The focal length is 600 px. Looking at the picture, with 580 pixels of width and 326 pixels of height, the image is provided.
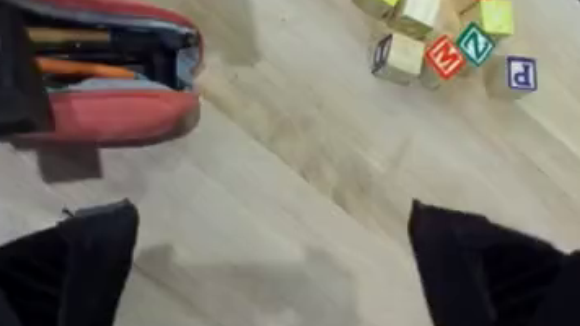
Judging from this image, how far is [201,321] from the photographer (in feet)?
1.453

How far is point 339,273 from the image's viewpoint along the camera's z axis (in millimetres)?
480

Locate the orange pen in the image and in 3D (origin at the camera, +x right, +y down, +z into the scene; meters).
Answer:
[77, 67], at (-0.137, -0.061, 0.380)

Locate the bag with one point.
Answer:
[126,127]

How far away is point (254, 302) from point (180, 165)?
4.73 inches

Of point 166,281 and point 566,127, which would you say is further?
point 566,127

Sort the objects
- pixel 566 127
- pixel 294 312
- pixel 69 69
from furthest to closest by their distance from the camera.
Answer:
1. pixel 566 127
2. pixel 294 312
3. pixel 69 69

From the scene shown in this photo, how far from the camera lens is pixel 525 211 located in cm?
53.8

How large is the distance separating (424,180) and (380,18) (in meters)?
0.144

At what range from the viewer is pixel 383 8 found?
0.504 m

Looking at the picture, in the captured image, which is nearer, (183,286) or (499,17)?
(183,286)

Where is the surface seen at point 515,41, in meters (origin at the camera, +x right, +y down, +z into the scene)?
(0.208, -0.112, 0.560)

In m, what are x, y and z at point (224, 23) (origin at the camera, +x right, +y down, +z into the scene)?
(-0.053, -0.112, 0.482)

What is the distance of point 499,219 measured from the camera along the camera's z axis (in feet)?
1.734

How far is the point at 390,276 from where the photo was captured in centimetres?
49.2

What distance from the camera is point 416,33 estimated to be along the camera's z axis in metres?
0.517

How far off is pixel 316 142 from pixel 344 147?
24 mm

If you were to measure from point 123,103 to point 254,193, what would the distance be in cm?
13.6

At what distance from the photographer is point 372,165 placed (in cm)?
50.1
